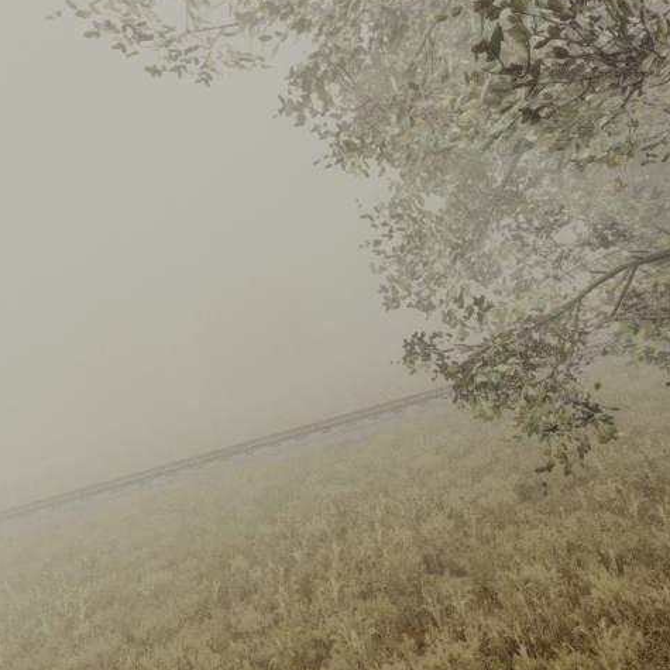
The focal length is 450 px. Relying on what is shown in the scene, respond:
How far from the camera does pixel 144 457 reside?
1060 inches

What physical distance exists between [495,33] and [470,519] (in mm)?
7546

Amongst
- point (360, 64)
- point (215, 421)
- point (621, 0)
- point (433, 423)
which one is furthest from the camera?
point (215, 421)

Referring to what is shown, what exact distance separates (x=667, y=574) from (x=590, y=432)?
633 cm

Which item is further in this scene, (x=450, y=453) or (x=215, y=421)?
(x=215, y=421)

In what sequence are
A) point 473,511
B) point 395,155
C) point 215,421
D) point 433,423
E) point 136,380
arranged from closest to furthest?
1. point 473,511
2. point 395,155
3. point 433,423
4. point 215,421
5. point 136,380

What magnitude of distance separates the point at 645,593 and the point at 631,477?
3.46 metres

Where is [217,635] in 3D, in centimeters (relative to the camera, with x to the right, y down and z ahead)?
(-186, 463, 724)

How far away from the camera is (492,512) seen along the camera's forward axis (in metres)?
8.95

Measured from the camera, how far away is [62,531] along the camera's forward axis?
14810mm

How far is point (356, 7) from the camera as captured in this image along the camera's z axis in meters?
5.80

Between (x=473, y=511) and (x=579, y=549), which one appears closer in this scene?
(x=579, y=549)

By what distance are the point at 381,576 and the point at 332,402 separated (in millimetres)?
21919

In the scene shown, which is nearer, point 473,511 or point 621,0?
point 621,0

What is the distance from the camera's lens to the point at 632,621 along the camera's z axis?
5.61m

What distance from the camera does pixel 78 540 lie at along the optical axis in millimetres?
12830

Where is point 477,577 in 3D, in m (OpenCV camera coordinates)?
(2.01, 3.50, 7.14)

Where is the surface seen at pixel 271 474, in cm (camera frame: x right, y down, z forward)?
(-215, 449, 1494)

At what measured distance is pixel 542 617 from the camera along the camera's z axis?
19.0 ft
